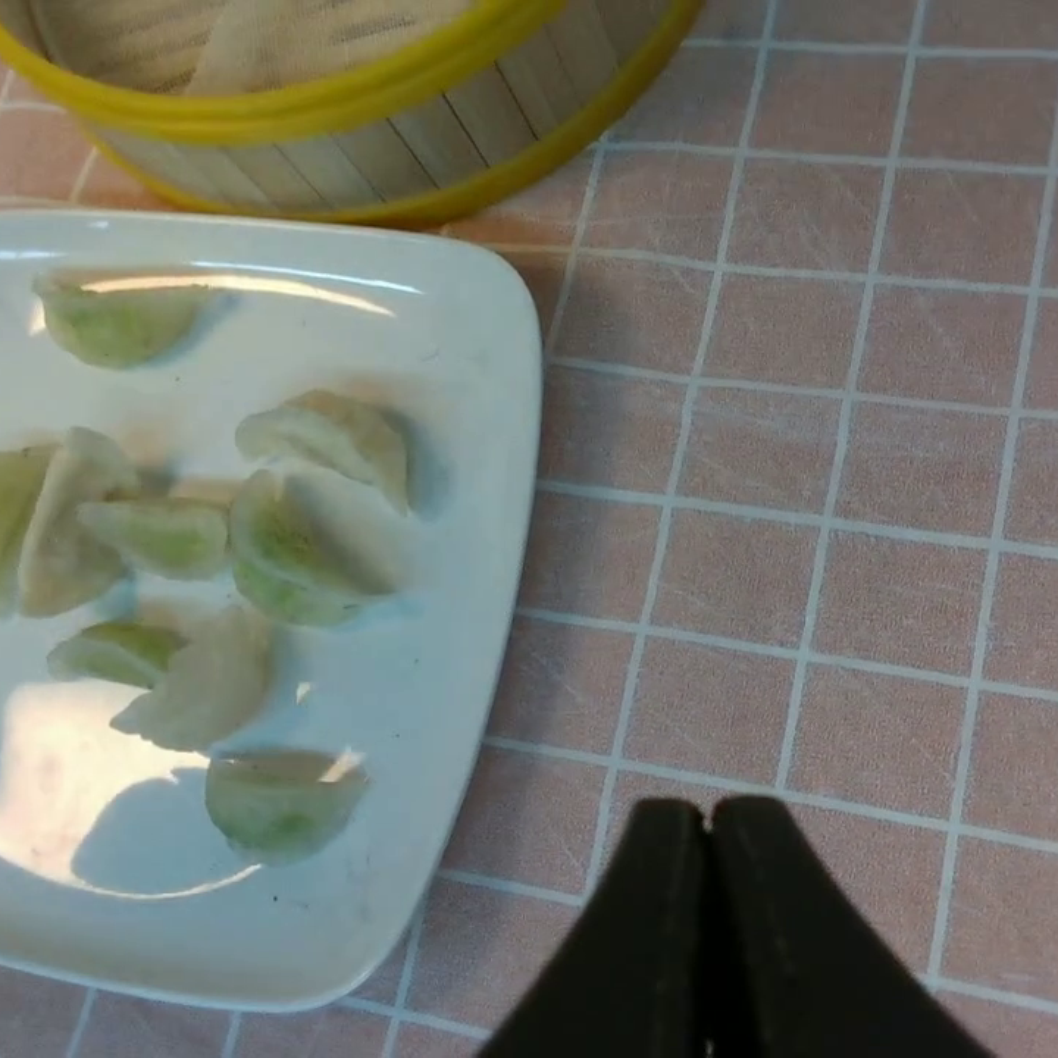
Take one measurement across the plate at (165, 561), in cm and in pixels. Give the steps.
True size ≈ 23.7 cm
Endpoints: (54, 974), (257, 221)
Apparent size = √((257 - 54)² + (974 - 221)²) = 780 px
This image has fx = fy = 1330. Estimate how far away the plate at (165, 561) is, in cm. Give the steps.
Distance from the camera = focal length × true size / apparent size = 1330 × 23.7 / 780 = 40.4 cm
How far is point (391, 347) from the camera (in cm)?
42.5
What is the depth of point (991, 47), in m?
0.416
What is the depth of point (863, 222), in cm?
40.8
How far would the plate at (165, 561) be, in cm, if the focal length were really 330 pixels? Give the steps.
Distance from the camera = focal length × true size / apparent size = 330 × 23.7 / 780 = 10.0 cm
